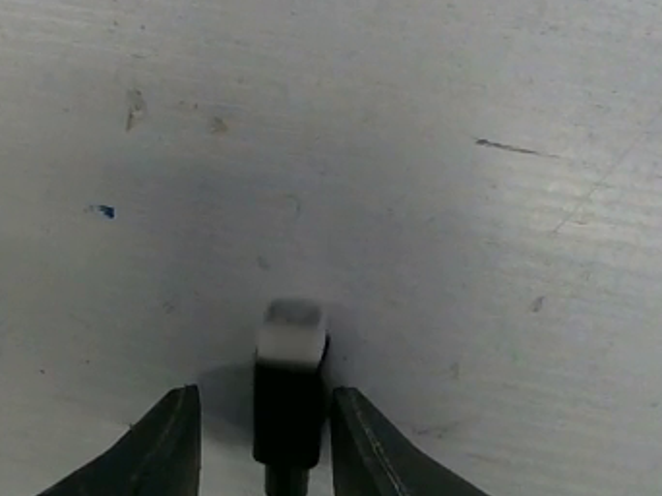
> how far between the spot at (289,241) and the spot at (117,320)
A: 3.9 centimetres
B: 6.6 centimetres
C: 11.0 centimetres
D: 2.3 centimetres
A
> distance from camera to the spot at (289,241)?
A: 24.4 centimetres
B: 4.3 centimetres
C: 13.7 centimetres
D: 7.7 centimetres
C
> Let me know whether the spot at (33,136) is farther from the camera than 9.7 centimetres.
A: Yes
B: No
A
